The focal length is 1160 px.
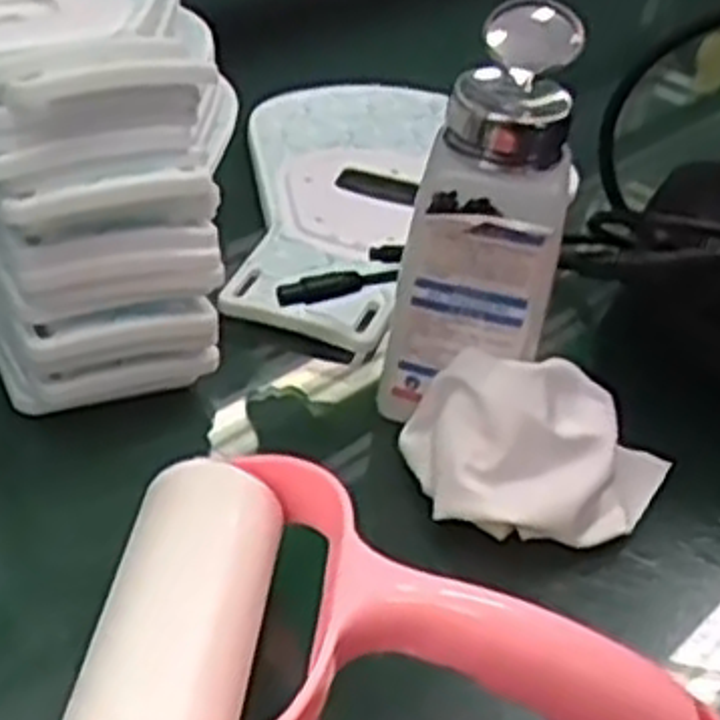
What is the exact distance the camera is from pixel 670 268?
17.24 inches

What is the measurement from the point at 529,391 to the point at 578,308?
15.8 centimetres

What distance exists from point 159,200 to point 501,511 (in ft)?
0.498

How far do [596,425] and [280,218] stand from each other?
19.4 centimetres

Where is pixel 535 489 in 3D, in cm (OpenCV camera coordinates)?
(5.8, 4.3, 38.6)

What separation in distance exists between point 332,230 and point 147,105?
0.585 ft

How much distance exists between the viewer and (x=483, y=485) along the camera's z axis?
385 millimetres

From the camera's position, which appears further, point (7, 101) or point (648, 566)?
point (648, 566)

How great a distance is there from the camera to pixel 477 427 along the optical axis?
0.392 m

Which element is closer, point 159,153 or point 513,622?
point 513,622

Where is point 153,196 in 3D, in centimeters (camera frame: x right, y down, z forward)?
(-6.7, -5.4, 37.6)

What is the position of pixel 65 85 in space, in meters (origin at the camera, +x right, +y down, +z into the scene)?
(-0.089, -0.083, 0.345)

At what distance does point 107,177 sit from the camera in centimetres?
36.4

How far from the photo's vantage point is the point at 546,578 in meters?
0.388

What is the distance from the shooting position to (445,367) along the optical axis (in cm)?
41.5

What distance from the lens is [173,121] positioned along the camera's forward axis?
37.2cm

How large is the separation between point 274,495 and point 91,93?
13.5 centimetres

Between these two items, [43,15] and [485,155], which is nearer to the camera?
[485,155]

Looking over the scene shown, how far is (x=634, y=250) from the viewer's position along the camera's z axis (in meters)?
0.441

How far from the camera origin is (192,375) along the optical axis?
0.429 m

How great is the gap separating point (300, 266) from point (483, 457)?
0.503ft

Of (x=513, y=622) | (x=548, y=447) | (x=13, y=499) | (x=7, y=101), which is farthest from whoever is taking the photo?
(x=13, y=499)

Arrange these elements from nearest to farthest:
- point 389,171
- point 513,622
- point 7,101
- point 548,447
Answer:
1. point 513,622
2. point 7,101
3. point 548,447
4. point 389,171
